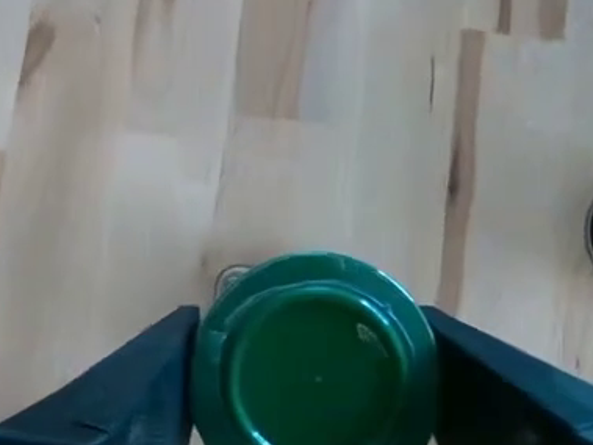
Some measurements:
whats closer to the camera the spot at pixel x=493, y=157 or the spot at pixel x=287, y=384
The spot at pixel x=287, y=384.
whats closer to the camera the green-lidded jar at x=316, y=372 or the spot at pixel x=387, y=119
The green-lidded jar at x=316, y=372.
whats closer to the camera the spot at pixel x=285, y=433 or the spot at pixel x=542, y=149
The spot at pixel x=285, y=433.
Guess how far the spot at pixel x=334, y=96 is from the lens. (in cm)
Looks like 20.9cm.
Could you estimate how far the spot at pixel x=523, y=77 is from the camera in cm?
Roughly 21.4cm from the viewpoint.
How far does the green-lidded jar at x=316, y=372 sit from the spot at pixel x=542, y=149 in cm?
It's about 16.5cm.
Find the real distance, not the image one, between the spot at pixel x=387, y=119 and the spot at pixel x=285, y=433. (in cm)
About 15.0cm, straight-line.
